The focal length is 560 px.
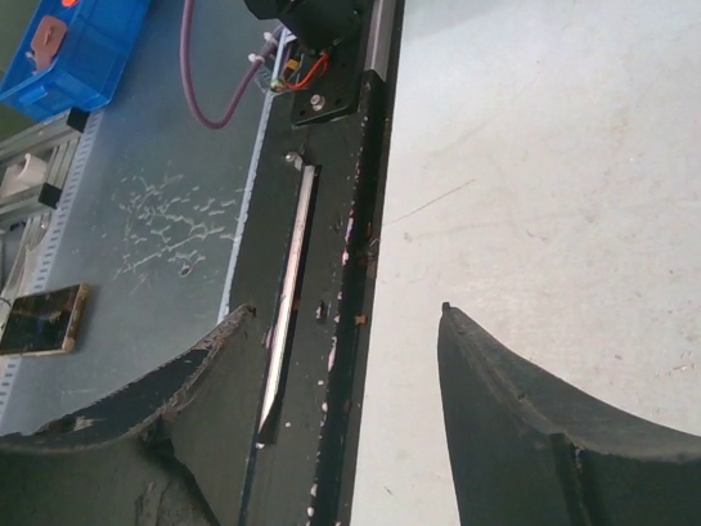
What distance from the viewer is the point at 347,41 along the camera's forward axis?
0.501 m

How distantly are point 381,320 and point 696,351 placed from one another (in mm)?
189

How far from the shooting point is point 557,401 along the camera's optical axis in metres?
0.084

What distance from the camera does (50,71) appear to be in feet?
2.309

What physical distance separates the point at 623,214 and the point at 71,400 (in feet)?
1.750

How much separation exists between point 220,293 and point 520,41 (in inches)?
12.49

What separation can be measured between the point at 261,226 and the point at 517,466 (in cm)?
42.7

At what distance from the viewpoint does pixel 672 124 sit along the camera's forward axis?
0.318m

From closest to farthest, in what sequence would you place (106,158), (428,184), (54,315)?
1. (428,184)
2. (54,315)
3. (106,158)

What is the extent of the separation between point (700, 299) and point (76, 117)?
0.793 meters

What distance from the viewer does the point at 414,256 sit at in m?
0.390

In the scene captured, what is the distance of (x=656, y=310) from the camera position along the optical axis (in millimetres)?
288

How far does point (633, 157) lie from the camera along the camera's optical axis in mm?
324

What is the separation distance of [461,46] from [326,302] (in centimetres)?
22.8

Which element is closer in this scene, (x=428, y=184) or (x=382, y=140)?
(x=428, y=184)

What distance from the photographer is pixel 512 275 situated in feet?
1.124

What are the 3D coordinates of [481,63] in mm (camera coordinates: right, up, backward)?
(99, 151, -417)

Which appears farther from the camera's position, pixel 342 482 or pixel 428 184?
pixel 428 184

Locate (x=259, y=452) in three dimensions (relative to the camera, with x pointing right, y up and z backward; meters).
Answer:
(-0.066, -0.137, -0.405)

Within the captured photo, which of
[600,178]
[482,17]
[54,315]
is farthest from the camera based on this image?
[54,315]

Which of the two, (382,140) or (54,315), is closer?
(382,140)

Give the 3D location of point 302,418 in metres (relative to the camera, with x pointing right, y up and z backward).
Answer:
(-0.034, -0.110, -0.394)

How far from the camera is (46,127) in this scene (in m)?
0.828
